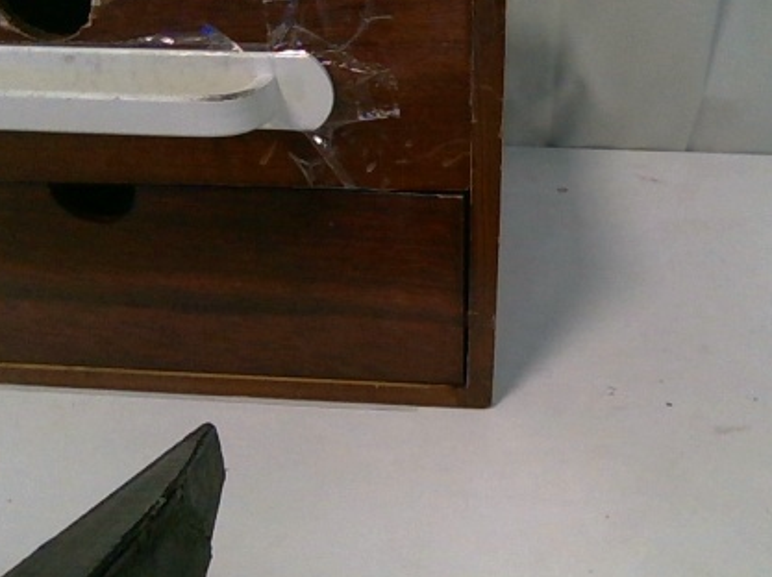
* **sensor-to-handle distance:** 10.0 inches
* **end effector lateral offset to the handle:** left by 5.0 inches
